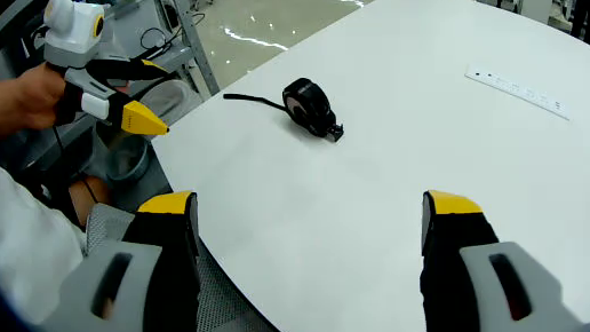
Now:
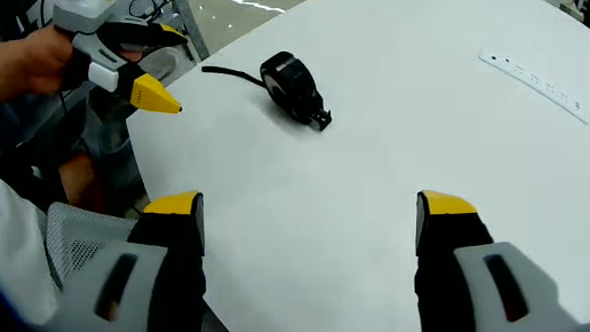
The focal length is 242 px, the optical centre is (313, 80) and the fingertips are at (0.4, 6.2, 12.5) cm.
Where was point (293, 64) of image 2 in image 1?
[311, 87]
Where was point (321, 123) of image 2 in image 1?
[335, 135]
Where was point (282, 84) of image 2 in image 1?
[304, 103]
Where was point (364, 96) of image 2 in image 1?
[369, 114]
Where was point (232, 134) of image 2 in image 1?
[258, 149]
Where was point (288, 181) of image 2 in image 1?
[305, 191]
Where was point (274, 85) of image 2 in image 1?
[296, 105]
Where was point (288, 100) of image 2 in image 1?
[308, 117]
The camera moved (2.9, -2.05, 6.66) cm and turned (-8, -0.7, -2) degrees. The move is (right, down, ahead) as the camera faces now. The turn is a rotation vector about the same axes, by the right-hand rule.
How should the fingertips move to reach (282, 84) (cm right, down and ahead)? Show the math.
Same point in image 1: (304, 103)
Lens distortion: small
With the camera's turn undone = (304, 103) rotated by (8, 0.7, 2) degrees = (307, 69)
Parallax in x = 307 - 282 = 25 px
Pixels from centre = 307 - 313 = -6 px
Depth = (focal length * move right - pixels from centre * move ahead) / parallax = (242 * 2.9 - (-6) * 6.66) / 25 = (701.8 - (-39.96)) / 25 = 741.76 / 25 = 29.7 cm
Right of the camera = (x - centre x) * depth / focal length = (282 - 313) * 29.7 / 242 = -3.8 cm
Down from the camera = (y - centre y) * depth / focal length = (84 - 80) * 29.7 / 242 = 0.5 cm
From the fingertips = (right, down, depth) - fingertips = (-3.8, 0.5, 29.7) - (0.4, 6.2, 12.5) = (-4.2, -5.7, 17.2) cm
If I closed now, would that point be between the fingertips? no
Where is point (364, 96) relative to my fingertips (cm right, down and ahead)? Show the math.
Same point in image 1: (369, 114)
Lens distortion: small
With the camera's turn undone = (369, 114) rotated by (8, 0.7, 2) degrees = (371, 82)
Parallax in y = 82 - 96 = -14 px
Pixels from centre = 82 - 80 = 2 px
Depth = (focal length * move down - pixels from centre * move ahead) / parallax = (242 * (-2.05) - 2 * 6.66) / (-14) = (-496.1 - 13.32) / (-14) = -509.42 / (-14) = 36.4 cm
Right of the camera = (x - centre x) * depth / focal length = (364 - 313) * 36.4 / 242 = 7.7 cm
Down from the camera = (y - centre y) * depth / focal length = (96 - 80) * 36.4 / 242 = 2.4 cm
From the fingertips = (right, down, depth) - fingertips = (7.7, 2.4, 36.4) - (0.4, 6.2, 12.5) = (7.3, -3.8, 23.9) cm
If I closed now, would that point be between the fingertips? no
